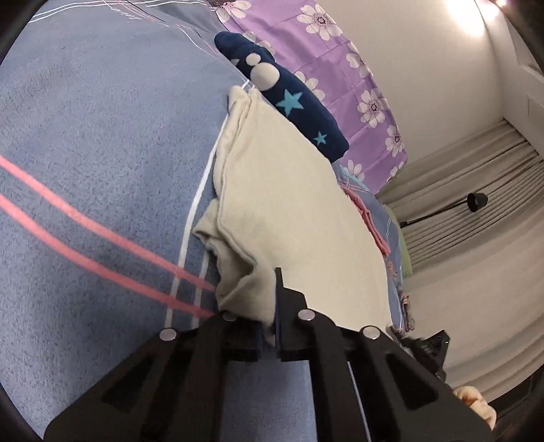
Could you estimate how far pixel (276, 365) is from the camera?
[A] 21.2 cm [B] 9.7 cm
[B]
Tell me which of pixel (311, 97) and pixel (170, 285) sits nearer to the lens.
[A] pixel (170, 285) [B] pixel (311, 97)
[A]
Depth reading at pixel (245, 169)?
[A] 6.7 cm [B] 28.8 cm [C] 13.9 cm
[C]
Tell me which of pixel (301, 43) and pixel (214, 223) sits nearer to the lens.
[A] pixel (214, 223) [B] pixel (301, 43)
[A]
